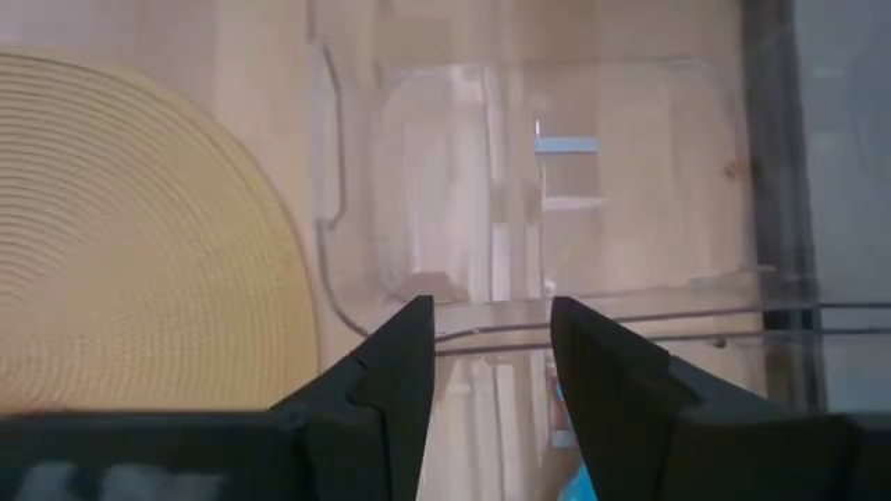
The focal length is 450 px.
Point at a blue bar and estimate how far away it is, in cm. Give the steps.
Location: (549, 145)
Edges: (535, 145), (597, 145)
Apparent size = 597 - 535 = 62 px
Physical size ≈ 4.0 cm
Depth = focal length · physical size / apparent size = 450 · 4.0 / 62 = 29.0 cm
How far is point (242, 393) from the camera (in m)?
0.250
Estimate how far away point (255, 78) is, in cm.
26.9
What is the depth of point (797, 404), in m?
0.258
